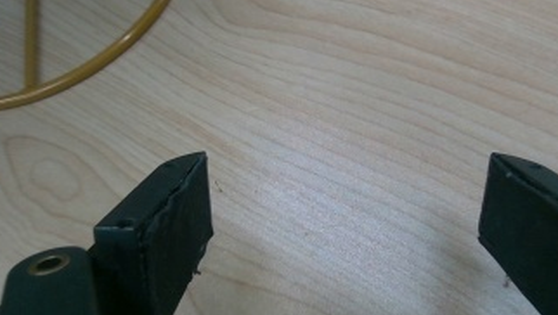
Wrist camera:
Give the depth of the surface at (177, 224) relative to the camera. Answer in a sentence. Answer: The range from the camera to the surface at (177, 224) is 7.8cm.
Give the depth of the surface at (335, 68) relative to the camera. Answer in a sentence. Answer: The range from the camera to the surface at (335, 68) is 14.9cm.
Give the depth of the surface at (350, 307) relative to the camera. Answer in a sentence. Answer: The range from the camera to the surface at (350, 307) is 11.2cm.
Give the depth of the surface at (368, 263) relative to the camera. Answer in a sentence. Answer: The range from the camera to the surface at (368, 263) is 11.6cm.
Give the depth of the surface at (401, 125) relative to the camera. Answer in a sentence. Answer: The range from the camera to the surface at (401, 125) is 13.4cm.
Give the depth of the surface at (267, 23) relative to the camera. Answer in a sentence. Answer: The range from the camera to the surface at (267, 23) is 16.5cm.
